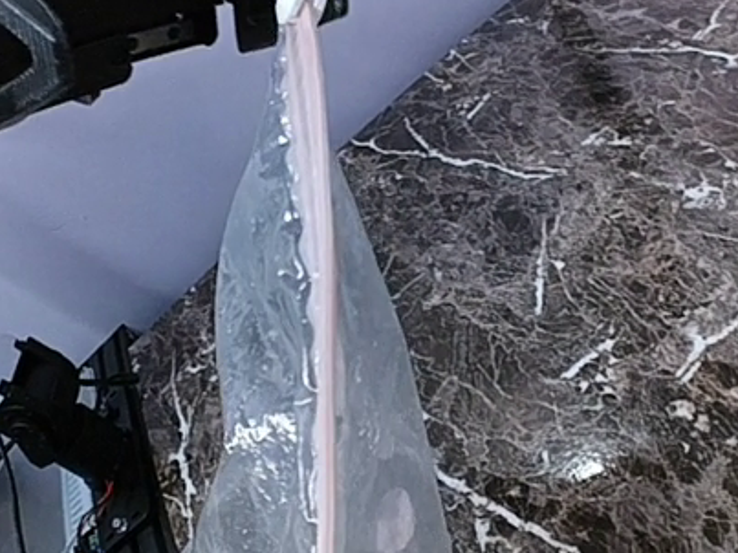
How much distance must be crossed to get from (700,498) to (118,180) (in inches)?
24.63

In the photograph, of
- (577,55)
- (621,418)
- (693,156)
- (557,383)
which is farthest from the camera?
(577,55)

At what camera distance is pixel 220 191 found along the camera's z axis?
2.348 ft

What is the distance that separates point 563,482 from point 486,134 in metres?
0.34

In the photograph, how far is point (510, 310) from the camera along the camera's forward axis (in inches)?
16.67

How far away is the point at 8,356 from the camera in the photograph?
1.505 ft

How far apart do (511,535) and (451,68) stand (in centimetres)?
52.0

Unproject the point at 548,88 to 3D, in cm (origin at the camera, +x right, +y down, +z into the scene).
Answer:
(16.9, -17.6, 55.6)

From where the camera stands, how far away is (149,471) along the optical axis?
0.52 m

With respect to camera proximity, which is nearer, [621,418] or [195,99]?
[621,418]

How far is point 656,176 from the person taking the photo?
42.0 centimetres

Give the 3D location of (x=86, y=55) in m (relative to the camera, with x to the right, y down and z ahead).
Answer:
(-0.106, -0.085, 0.212)

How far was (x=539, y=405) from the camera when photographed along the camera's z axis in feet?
1.19

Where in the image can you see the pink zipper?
(319,317)

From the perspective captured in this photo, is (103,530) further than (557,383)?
Yes

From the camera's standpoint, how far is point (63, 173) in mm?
621

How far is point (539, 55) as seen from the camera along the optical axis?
0.60 metres

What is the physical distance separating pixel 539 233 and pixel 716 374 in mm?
179
